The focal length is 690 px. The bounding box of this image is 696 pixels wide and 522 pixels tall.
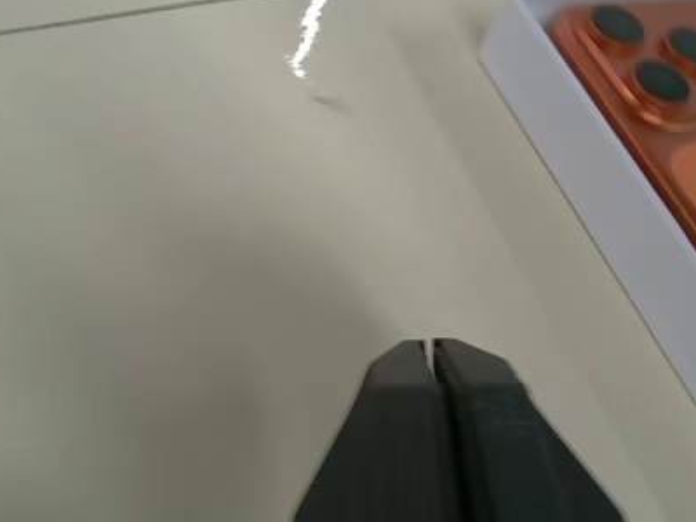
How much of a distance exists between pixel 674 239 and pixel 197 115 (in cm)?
9.8

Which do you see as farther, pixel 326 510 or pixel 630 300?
pixel 630 300

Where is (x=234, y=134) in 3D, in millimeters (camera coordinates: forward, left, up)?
(142, 23, 26)

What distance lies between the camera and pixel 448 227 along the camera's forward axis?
142 mm

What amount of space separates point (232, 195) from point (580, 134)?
0.076m

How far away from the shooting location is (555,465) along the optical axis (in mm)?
64

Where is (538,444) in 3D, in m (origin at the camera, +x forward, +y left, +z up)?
(0.066, -0.019, -0.018)

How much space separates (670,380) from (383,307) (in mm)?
59

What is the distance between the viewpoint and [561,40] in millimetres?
157

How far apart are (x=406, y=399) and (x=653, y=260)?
8.5cm

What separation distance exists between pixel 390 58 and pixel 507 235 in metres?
0.054

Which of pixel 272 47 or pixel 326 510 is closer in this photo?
pixel 326 510

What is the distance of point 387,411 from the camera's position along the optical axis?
0.071 metres

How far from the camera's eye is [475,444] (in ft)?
0.219

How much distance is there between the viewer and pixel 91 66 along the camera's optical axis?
0.475 ft

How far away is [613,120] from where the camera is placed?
146mm

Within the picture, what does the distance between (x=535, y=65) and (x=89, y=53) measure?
0.098m

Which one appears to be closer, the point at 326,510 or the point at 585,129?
the point at 326,510

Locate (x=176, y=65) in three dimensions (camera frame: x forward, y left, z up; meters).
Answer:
(0.150, 0.037, 0.042)

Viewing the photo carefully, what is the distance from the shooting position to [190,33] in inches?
6.15

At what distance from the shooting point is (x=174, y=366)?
0.110 metres
